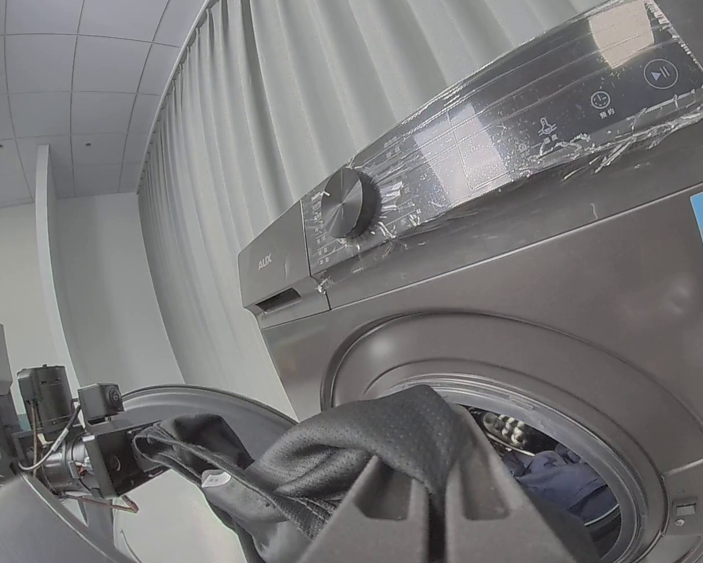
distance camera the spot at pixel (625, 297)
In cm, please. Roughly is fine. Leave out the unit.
12
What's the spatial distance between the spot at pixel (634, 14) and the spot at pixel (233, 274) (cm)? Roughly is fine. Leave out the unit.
182
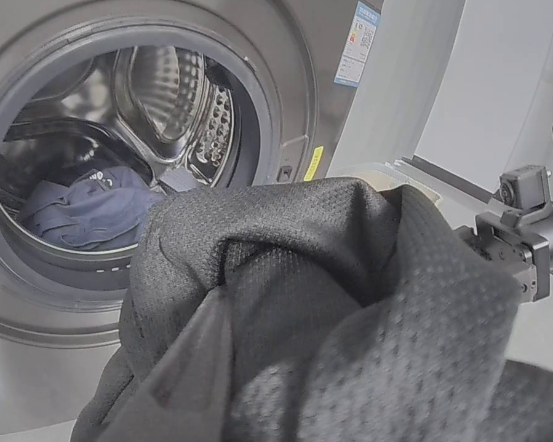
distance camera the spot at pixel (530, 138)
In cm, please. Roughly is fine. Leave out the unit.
193
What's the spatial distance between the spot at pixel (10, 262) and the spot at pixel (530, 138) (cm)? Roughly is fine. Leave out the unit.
274
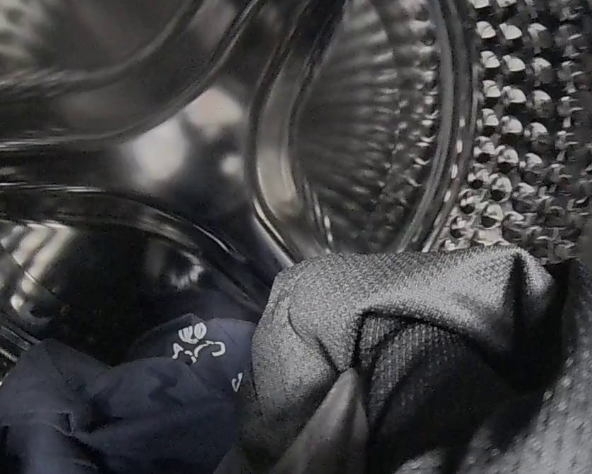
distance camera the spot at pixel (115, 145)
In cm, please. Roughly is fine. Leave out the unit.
24
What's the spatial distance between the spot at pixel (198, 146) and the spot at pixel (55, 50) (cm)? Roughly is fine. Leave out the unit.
12
